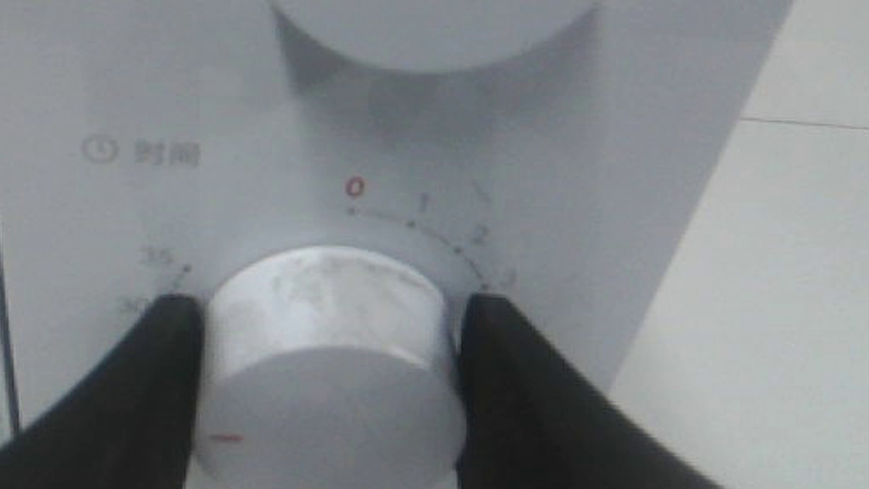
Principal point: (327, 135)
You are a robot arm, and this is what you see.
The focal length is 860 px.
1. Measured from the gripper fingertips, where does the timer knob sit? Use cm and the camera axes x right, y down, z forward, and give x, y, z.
(-0.1, -0.1, -1.6)
